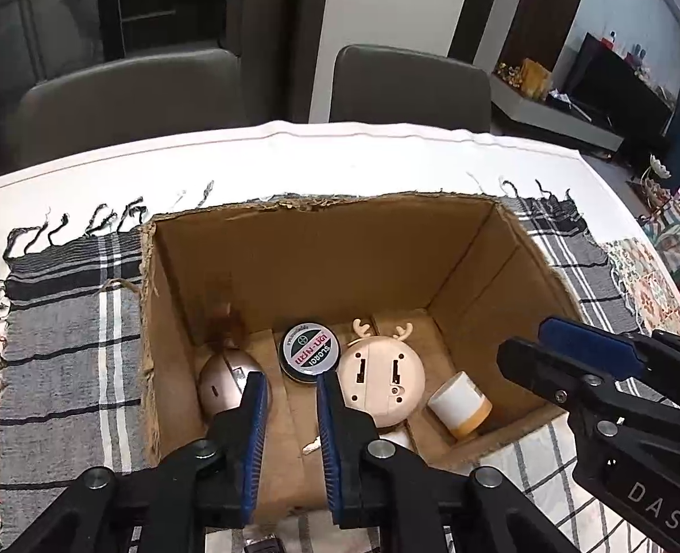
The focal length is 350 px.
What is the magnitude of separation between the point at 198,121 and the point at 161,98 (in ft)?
0.224

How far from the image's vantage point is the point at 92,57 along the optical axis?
0.889 metres

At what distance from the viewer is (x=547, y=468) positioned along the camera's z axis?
10.61 inches

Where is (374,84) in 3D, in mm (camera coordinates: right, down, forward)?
(70, -339, 559)

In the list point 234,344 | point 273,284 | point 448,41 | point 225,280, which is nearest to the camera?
point 225,280

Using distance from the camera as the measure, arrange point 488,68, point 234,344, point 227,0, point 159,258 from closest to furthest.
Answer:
point 159,258, point 234,344, point 227,0, point 488,68

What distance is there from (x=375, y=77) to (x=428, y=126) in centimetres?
14.4

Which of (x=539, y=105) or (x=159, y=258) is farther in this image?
(x=539, y=105)

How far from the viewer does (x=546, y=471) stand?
0.878ft

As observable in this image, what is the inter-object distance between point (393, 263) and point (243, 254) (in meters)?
0.112

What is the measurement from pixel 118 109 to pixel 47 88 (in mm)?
129

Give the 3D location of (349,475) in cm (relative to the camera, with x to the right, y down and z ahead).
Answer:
(0.3, 4.4, 7.0)

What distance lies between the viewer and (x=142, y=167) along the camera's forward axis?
39.5 centimetres

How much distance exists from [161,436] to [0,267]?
36.8 cm

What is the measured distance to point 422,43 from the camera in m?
1.225

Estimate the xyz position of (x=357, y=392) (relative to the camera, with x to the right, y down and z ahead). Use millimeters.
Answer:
(14, 84, 248)

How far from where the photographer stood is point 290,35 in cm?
116.1

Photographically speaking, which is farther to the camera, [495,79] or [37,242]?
[495,79]

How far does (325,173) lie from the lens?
0.445 meters

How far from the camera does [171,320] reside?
0.178 metres

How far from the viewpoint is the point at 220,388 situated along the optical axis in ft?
0.738

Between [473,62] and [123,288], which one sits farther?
[473,62]

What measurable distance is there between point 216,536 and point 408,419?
17.4 cm
